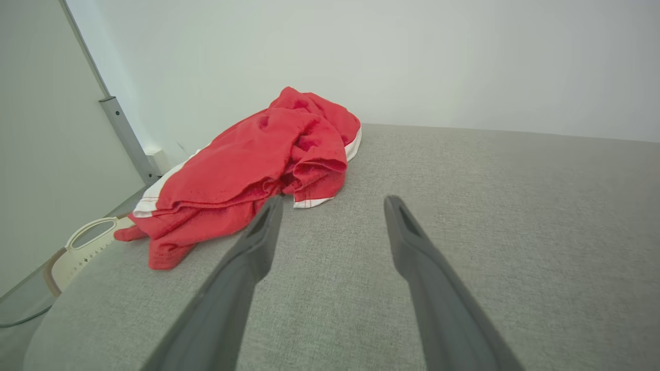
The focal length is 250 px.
From where the picture was taken, the surface at [291, 242] is about 238 millimetres away.
Seen from the camera, the crumpled red-and-white garment at [247, 170] lies at a depth of 271 millimetres.
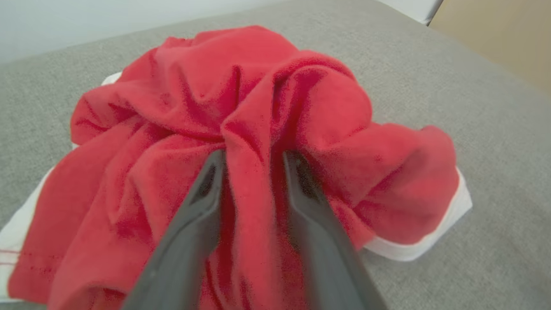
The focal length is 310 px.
From where the picture was taken, the surface at [121, 104] is about 150 millimetres away.
Seen from the camera, the surface at [530, 182] lies at a depth of 268 millimetres.
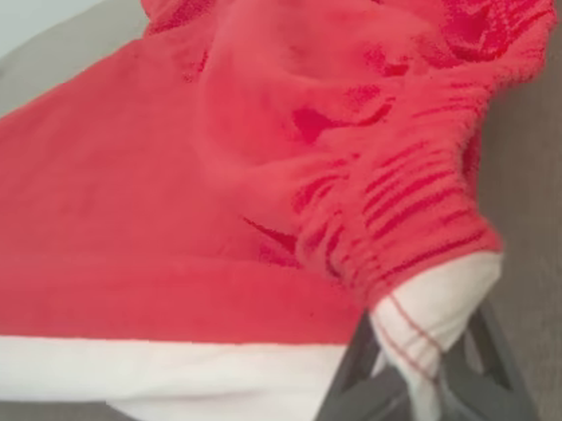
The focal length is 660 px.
From where the picture was taken, the garment at [128, 224] is about 223 millimetres away.
Seen from the camera, the surface at [403, 90] lies at a depth of 152 millimetres.
